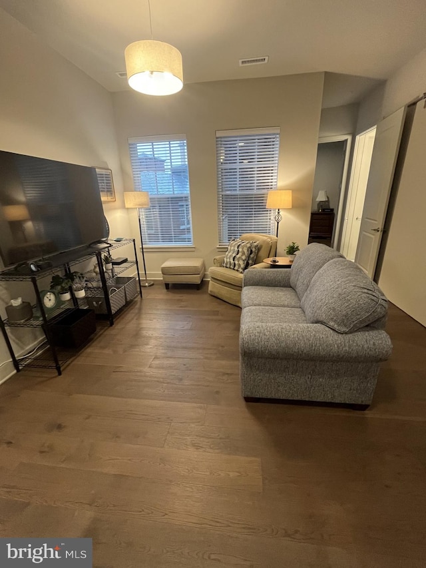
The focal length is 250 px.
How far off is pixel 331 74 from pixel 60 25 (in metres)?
3.14

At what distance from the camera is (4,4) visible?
6.53 feet

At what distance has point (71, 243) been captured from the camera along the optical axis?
2594mm

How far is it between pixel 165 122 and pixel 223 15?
1.74 m

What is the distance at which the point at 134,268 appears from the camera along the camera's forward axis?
453cm

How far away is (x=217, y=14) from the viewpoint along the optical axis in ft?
7.04

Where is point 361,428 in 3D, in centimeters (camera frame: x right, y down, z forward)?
(96, 93, 158)

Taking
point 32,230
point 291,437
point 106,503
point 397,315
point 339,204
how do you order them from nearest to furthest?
point 106,503 → point 291,437 → point 32,230 → point 397,315 → point 339,204

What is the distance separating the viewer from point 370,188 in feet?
12.2

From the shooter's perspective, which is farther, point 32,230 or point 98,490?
point 32,230

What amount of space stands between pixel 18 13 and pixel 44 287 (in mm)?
2361

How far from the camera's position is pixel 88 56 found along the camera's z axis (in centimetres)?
272

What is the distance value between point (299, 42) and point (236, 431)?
367 centimetres

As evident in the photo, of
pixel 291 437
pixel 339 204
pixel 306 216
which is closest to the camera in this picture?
pixel 291 437

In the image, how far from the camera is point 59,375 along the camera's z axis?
2.12 m

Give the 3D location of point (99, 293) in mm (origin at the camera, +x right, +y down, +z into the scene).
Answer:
(-1384, 114, 3006)

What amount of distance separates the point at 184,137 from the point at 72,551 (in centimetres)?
431

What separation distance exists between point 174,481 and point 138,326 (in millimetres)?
1795

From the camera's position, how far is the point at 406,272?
2961 millimetres

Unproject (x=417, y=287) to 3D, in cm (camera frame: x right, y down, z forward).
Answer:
(231, 5, 278)

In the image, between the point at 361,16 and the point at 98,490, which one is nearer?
the point at 98,490

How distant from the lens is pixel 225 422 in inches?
64.9

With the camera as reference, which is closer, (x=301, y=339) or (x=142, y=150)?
(x=301, y=339)
